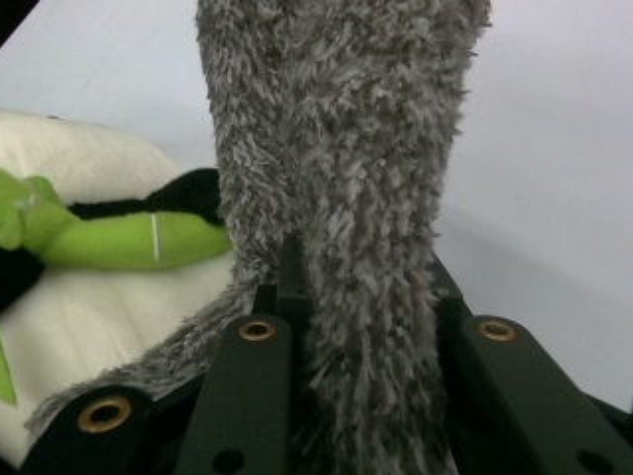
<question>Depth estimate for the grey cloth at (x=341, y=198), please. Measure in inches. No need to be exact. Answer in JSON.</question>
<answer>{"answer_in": 3}</answer>
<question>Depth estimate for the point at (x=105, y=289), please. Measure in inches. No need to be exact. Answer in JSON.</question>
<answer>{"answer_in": 5}</answer>
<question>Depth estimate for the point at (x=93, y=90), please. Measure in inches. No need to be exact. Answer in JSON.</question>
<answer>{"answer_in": 13}</answer>
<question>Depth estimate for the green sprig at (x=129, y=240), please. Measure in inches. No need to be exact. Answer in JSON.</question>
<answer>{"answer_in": 5}</answer>
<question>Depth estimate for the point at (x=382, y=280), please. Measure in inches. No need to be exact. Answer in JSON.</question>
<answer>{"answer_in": 3}</answer>
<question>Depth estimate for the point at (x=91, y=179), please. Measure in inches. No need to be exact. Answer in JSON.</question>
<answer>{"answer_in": 6}</answer>
